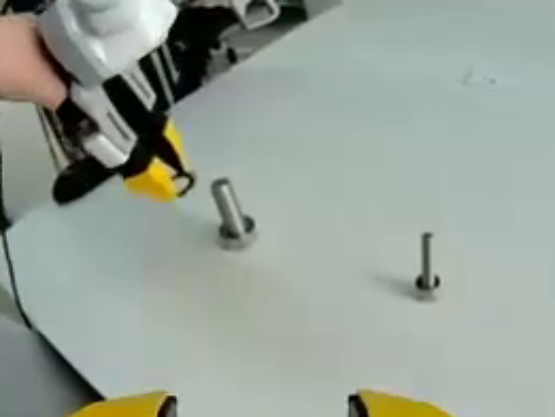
Input: Give me the depth of point 192,75. Give it in inches.
Output: 102.8 inches
Input: Determine whether point 398,345 or point 398,132 is closer to the camera.
Output: point 398,345
Input: What's the spatial distance between point 398,345 and point 526,252, in inches?
Output: 5.3 inches
Input: the camera and point 160,288 more than 20 inches apart?
Output: nope
Input: What's the camera's distance to point 526,252, in inches?
Output: 12.9 inches
